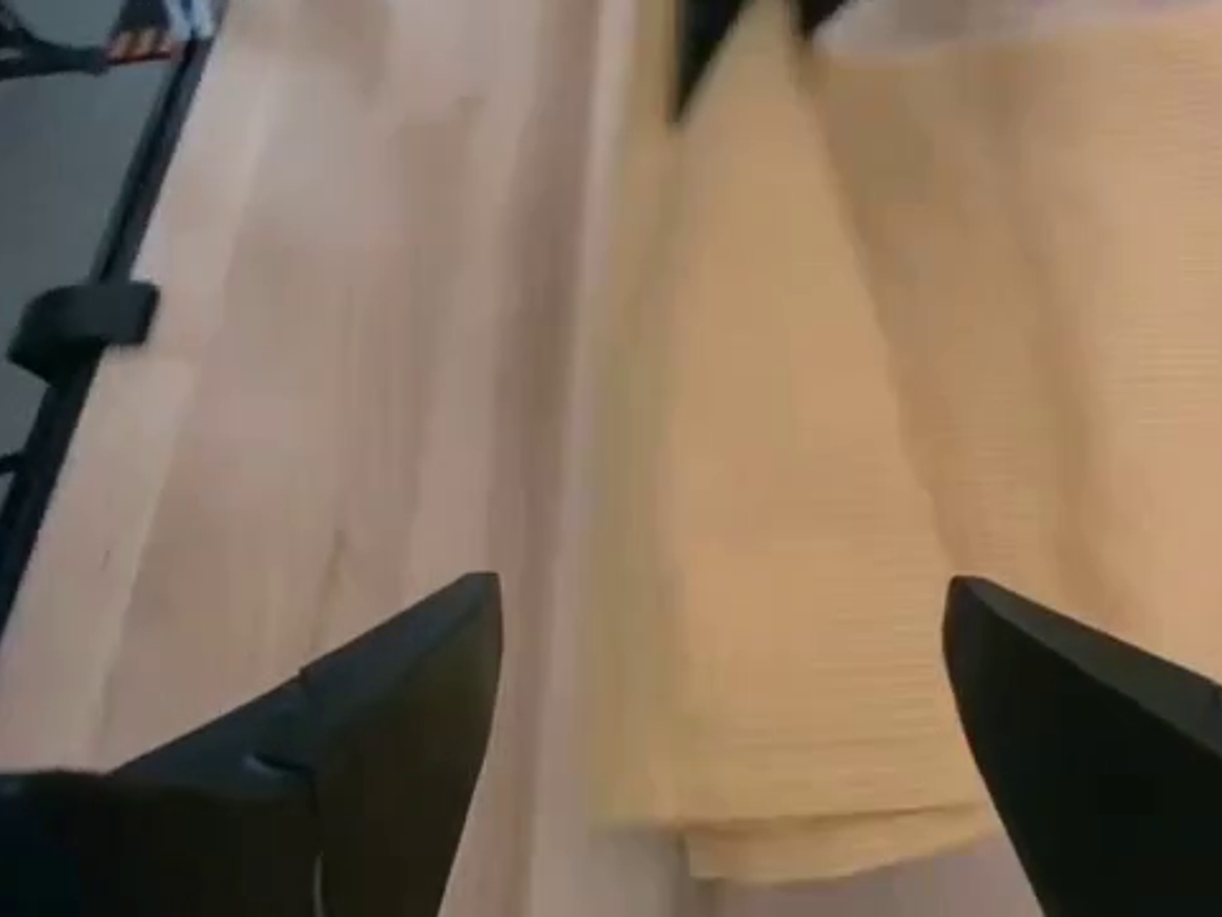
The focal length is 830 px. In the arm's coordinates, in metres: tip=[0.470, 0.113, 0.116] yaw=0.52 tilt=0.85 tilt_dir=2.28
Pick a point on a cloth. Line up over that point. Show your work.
Cloth: pixel (1037, 345)
Going straight down, the gripper lands at: (791, 736)
Error right in the image ≈ 0.080 m
Error up in the image ≈ 0.107 m
Image right, in the arm's axes = (cos(yaw), sin(yaw)) = (cos(0.52), sin(0.52)) = (0.868, 0.497)
Image up, in the arm's axes = (-sin(yaw), cos(yaw)) = (-0.497, 0.868)
Move = error right × image right + error up × image up = 0.080 × (0.868, 0.497) + 0.107 × (-0.497, 0.868) = (0.016, 0.133) m
Goal = tip + move = (0.470, 0.113) + (0.016, 0.133) = (0.486, 0.246) m
Length of the move = √(0.016² + 0.133²) = 0.134 m
Lined up before the move (within 0.02 m)? 0.134 ≥ 0.02, so no
